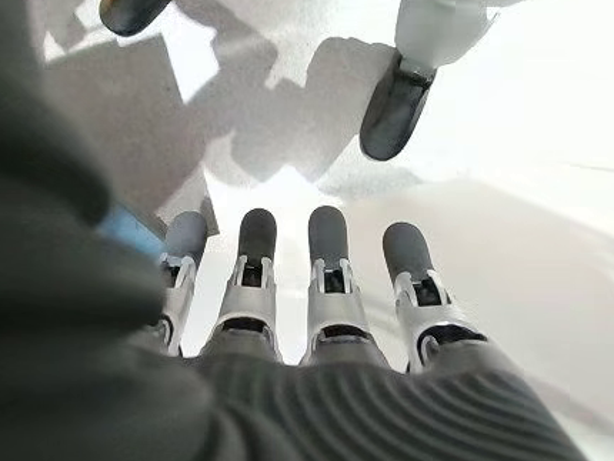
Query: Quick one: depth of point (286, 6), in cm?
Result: ~55.3 cm
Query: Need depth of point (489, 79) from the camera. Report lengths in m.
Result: ~0.593 m
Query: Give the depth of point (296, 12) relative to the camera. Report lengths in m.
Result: ~0.554 m
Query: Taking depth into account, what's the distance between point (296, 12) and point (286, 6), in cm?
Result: ~1.5 cm
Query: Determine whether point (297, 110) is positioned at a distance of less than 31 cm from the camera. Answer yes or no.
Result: No
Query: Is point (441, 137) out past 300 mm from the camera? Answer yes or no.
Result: Yes
